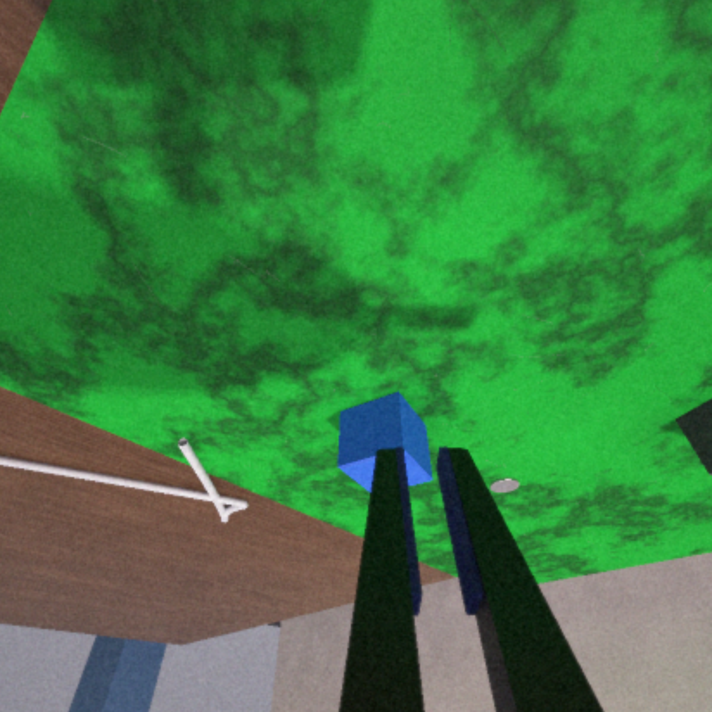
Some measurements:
Which one is deeper in the image, the block located at 379,431 or the coin located at 503,484?
Answer:
The coin.
distance from camera to the spot at pixel 584,40?
Answer:
10.1 centimetres.
Looking at this photo, what's the depth of the spot at pixel 553,379?
Answer:
19.3 centimetres.
Depth reading at the spot at pixel 664,553?
Answer:
37.4 centimetres.
What's the spatial distance between the spot at pixel 553,379 and the block located at 379,431?
Answer:
8.7 centimetres.
I'd like the distance from the camera to the spot at pixel 450,83.
Answer:
10.8 centimetres.
What distance is the spot at pixel 102,213 from the camera at?
Answer:
13.6 centimetres.
For this image, determine the depth of the spot at pixel 187,400.
Answer:
20.9 centimetres.
